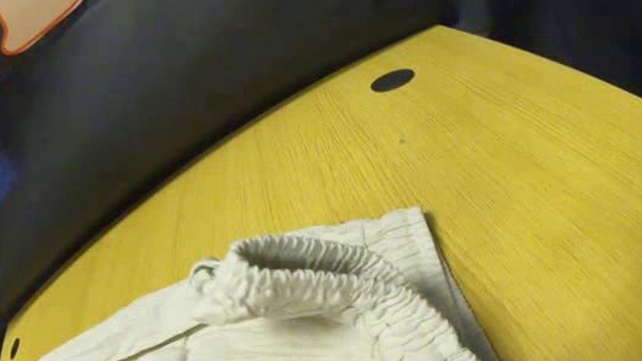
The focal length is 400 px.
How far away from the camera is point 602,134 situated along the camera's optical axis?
0.229 metres

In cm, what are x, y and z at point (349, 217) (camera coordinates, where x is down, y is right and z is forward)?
(3.2, 2.2, 29.5)

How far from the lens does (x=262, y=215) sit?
14.28 inches

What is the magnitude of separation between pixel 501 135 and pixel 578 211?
0.110 meters

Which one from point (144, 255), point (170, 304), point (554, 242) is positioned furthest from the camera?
point (144, 255)

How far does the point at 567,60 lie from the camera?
0.561m

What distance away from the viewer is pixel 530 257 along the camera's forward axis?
18.9cm

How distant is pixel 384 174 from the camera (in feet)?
1.041

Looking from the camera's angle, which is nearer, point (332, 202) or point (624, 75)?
point (332, 202)

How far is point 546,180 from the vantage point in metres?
0.227

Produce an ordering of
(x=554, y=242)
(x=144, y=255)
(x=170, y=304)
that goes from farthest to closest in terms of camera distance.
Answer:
1. (x=144, y=255)
2. (x=170, y=304)
3. (x=554, y=242)

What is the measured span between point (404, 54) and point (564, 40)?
31.6cm

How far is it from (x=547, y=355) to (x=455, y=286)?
0.224 feet

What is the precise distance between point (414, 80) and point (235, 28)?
253mm

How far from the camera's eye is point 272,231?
1.097ft

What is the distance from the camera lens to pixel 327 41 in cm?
52.9

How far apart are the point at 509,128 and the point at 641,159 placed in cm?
11.3

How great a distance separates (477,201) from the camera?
243 millimetres

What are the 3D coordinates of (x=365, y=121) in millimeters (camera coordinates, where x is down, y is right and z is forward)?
(-71, 45, 405)

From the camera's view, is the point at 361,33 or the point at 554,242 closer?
the point at 554,242

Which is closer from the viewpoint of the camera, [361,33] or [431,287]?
[431,287]

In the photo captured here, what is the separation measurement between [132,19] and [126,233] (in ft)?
1.107

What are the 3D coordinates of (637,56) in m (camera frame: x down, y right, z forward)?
(-0.253, 0.475, 0.434)
